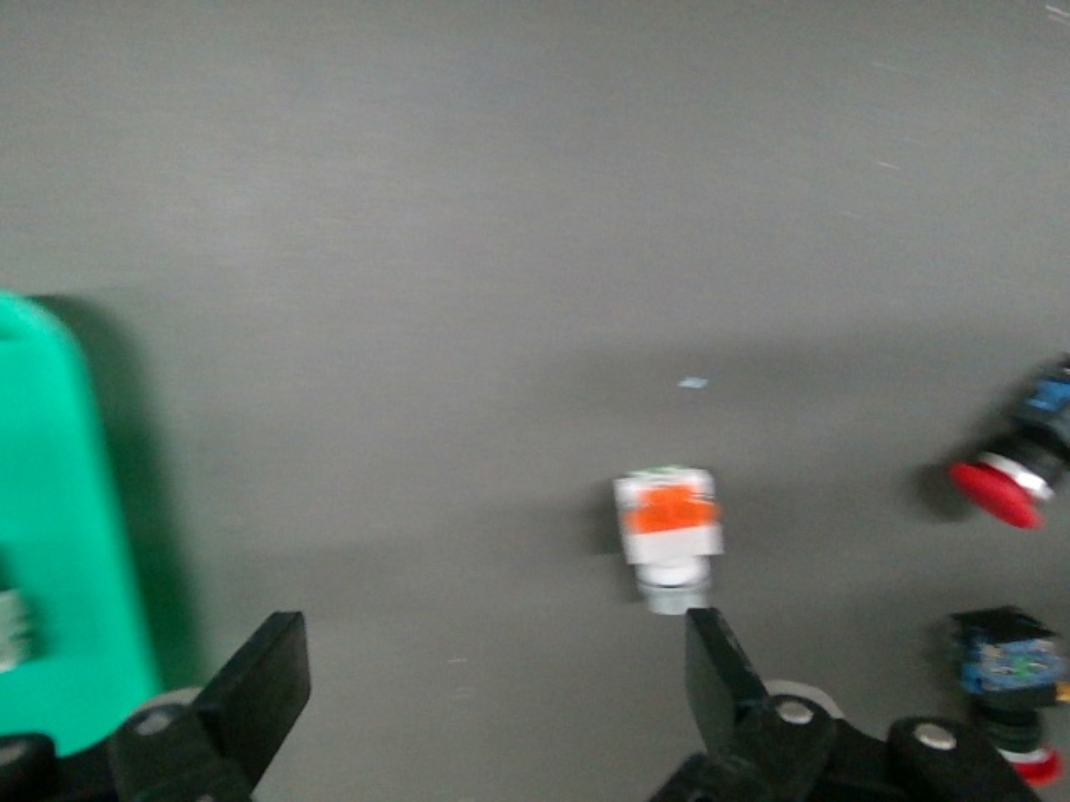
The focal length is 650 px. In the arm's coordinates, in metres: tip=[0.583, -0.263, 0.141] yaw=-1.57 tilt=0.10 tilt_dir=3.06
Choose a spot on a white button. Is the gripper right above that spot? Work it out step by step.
White button: pixel (669, 533)
Going straight down, the gripper lands at: (521, 478)
Gap right in the picture ≈ 0.067 m
Gap up in the picture ≈ -0.018 m
Picture right, in the arm's axes = (cos(yaw), sin(yaw)) = (cos(-1.57), sin(-1.57)) = (0.001, -1.000)
Picture up, in the arm's axes = (-sin(yaw), cos(yaw)) = (1.000, 0.001)
Move = gap right * picture right + gap up * picture up = 0.067 * (0.001, -1.000) + (-0.018) * (1.000, 0.001) = (-0.018, -0.067) m
Goal = tip + move = (0.583, -0.263) + (-0.018, -0.067) = (0.565, -0.330) m
Length of the move = sqrt((-0.018)^2 + (-0.067)^2) = 0.069 m
Lined up (within 0.02 m)? 0.069 >= 0.02, so no
